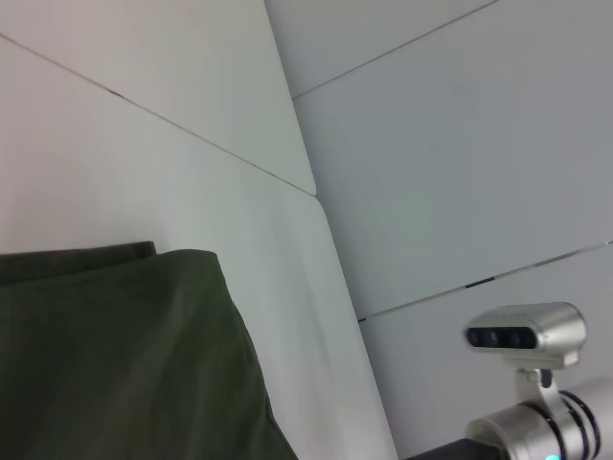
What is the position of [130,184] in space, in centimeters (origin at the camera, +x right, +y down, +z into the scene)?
(-13.3, -3.9, 46.1)

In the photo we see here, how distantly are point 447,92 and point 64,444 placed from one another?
2.475ft

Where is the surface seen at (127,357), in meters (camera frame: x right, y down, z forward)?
(-0.090, 0.065, 0.306)

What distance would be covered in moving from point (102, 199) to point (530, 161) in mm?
612

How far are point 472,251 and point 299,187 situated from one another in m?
0.265

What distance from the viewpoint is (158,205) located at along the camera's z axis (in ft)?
1.593

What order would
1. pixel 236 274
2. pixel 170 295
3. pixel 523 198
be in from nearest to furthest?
pixel 170 295, pixel 236 274, pixel 523 198

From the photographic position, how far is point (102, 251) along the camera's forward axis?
394 mm

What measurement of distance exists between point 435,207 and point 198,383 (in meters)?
0.589

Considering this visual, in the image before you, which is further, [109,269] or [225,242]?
[225,242]

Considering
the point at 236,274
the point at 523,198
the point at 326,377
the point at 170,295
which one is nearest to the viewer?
the point at 170,295

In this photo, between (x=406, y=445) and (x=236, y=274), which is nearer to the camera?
(x=236, y=274)

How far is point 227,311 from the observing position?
0.387 metres

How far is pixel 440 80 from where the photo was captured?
0.879m

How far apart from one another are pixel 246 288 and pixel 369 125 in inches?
17.32

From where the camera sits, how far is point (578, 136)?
31.28 inches

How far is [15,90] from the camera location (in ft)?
1.249

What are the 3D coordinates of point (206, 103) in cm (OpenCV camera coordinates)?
(-10.4, -14.6, 65.0)

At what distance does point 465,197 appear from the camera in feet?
2.781

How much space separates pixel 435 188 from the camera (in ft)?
2.844

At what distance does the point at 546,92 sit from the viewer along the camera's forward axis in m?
0.816

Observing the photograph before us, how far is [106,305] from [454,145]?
2.153 ft

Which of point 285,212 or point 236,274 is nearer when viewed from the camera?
point 236,274
